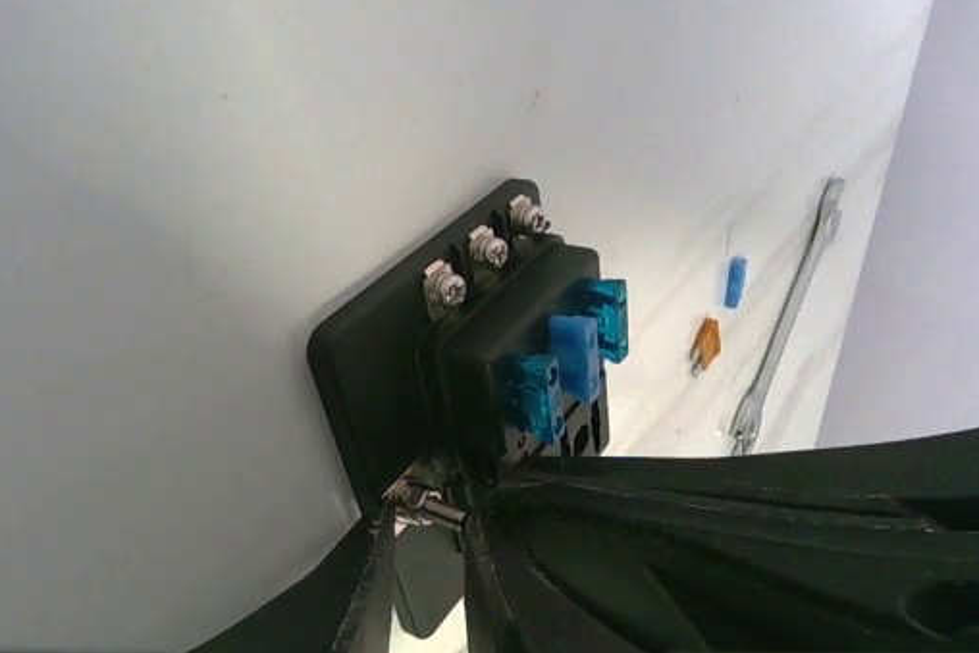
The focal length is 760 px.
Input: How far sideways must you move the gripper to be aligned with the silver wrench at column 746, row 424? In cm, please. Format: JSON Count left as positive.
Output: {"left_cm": -17.1}
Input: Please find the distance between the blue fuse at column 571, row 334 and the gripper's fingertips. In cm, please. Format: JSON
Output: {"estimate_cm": 5.0}
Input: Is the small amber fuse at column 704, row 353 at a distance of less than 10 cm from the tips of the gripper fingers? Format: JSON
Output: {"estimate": false}
